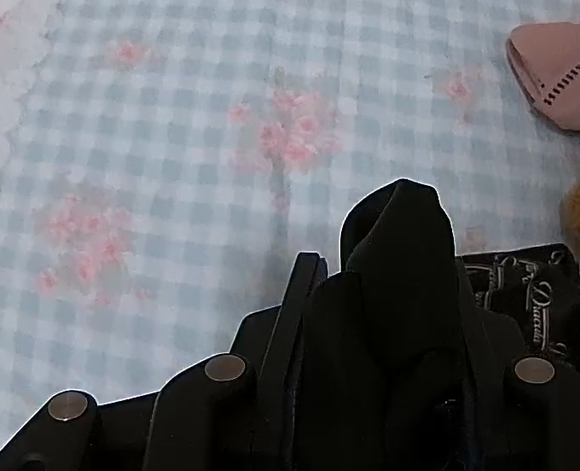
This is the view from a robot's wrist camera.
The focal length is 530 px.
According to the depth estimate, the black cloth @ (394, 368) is 8.6 cm from the camera.
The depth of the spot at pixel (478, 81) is 23.1 cm.
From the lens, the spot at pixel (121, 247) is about 21.0 cm away.
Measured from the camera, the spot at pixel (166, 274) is 20.6 cm away.
